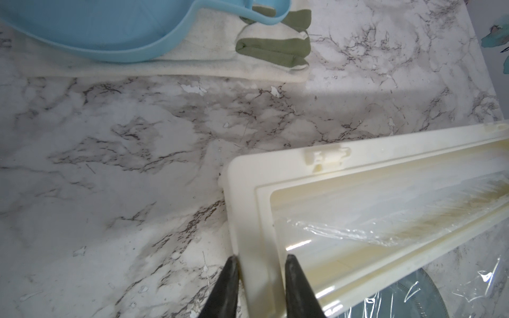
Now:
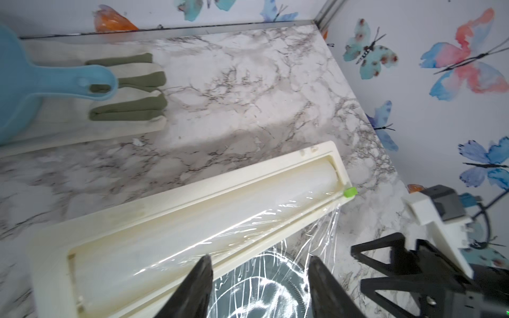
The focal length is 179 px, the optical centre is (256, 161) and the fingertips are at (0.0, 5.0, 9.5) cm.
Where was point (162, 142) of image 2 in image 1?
[298, 99]
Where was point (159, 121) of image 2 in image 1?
[304, 71]
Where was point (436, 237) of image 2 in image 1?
out of view
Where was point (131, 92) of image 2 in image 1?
[278, 29]
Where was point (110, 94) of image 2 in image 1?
[277, 19]
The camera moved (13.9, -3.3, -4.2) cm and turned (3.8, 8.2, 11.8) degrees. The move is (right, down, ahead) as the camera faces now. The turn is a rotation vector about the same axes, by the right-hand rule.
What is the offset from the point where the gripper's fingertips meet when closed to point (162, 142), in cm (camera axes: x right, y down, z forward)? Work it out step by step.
In image 1: (298, 99)
Lens distortion: small
With the camera's turn undone = (298, 99) rotated by (-3.8, -8.2, -11.8) degrees = (260, 109)
Disparity in x = 260 − 162 = 98 px
Pixels from centre = 260 − 256 = 4 px
Depth = (focal length × move right − pixels from centre × move ahead) ÷ disparity = (179 × 13.9 − 4 × (-4.2)) ÷ 98 = (2488.1 − (-16.8)) ÷ 98 = 2504.9 ÷ 98 = 25.6 cm
Right of the camera ≈ -13.6 cm
Down from the camera ≈ -2.6 cm
Offset = (right, down, depth) − fingertips = (-13.6, -2.6, 25.6) − (0.0, 5.0, 9.5) = (-13.6, -7.6, 16.1) cm
Between the fingers? no
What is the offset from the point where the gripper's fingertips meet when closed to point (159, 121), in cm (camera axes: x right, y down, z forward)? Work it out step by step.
In image 1: (304, 71)
Lens distortion: small
With the camera's turn undone = (304, 71) rotated by (-3.8, -8.2, -11.8) degrees = (259, 82)
Disparity in x = 259 − 159 = 100 px
Pixels from centre = 259 − 256 = 3 px
Depth = (focal length × move right − pixels from centre × move ahead) ÷ disparity = (179 × 13.9 − 3 × (-4.2)) ÷ 100 = (2488.1 − (-12.6)) ÷ 100 = 2500.7 ÷ 100 = 25.0 cm
Right of the camera ≈ -13.6 cm
Down from the camera ≈ -5.3 cm
Offset = (right, down, depth) − fingertips = (-13.6, -5.3, 25.0) − (0.0, 5.0, 9.5) = (-13.6, -10.3, 15.5) cm
Between the fingers? no
